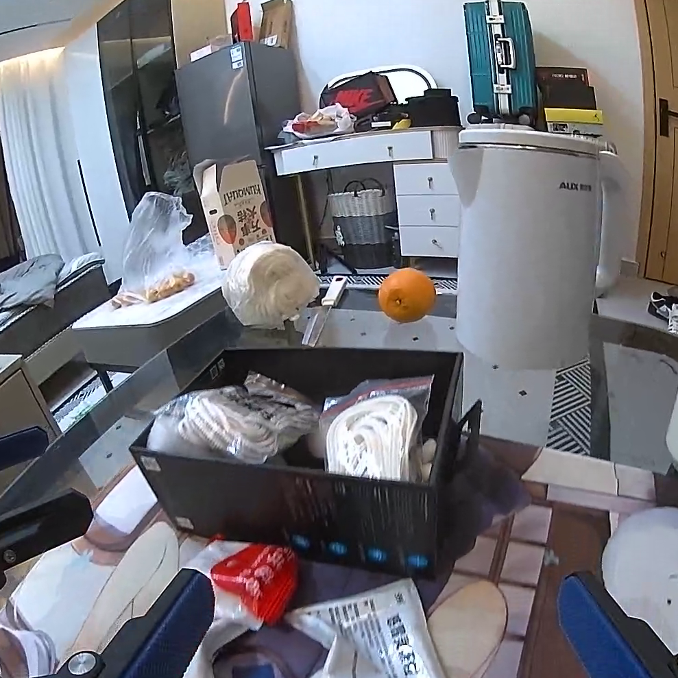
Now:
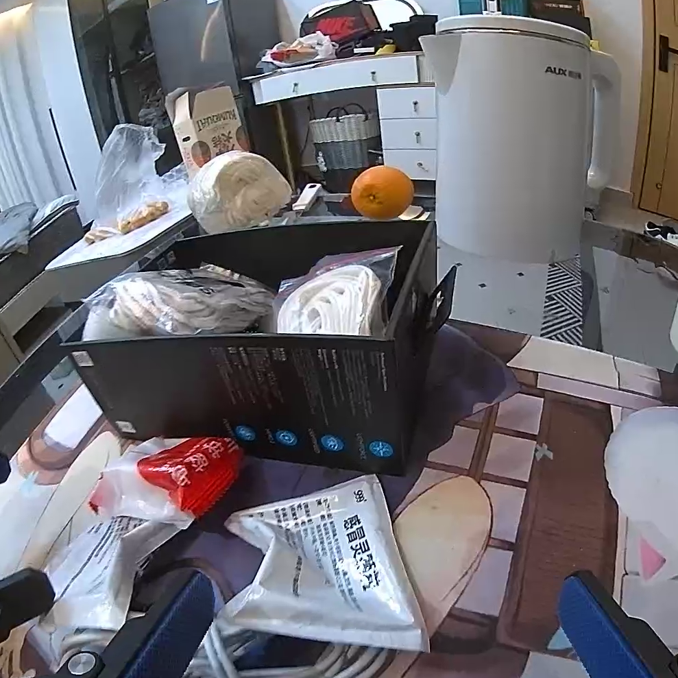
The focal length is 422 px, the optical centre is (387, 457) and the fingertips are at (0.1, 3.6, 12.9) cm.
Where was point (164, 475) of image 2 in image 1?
[238, 585]
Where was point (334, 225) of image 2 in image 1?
[372, 350]
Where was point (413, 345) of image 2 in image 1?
[445, 474]
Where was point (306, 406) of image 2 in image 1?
[358, 526]
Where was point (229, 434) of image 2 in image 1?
[287, 543]
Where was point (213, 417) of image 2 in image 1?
[272, 527]
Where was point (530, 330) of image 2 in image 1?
[541, 434]
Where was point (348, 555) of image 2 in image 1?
[392, 647]
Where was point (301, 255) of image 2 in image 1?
[341, 373]
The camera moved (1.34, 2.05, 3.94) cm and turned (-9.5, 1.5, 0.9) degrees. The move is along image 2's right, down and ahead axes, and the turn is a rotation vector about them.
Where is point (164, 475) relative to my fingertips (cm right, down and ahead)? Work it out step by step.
In image 1: (238, 585)
Lens distortion: too large to triangulate
Depth by eye ≈ 14.9 cm
Right of the camera ≈ -8.7 cm
Down from the camera ≈ 0.7 cm
Offset = (right, down, depth) − fingertips = (-8.7, 0.7, 14.9) − (0.1, 3.6, 12.9) = (-8.8, -2.9, 2.0) cm
Between the fingers? no
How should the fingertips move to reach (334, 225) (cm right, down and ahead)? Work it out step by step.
In image 1: (372, 350)
Lens distortion: too large to triangulate
Depth by eye ≈ 21.0 cm
Right of the camera ≈ -3.0 cm
Down from the camera ≈ -13.1 cm
Offset = (right, down, depth) − fingertips = (-3.0, -13.1, 21.0) − (0.1, 3.6, 12.9) = (-3.1, -16.7, 8.1) cm
Between the fingers? no
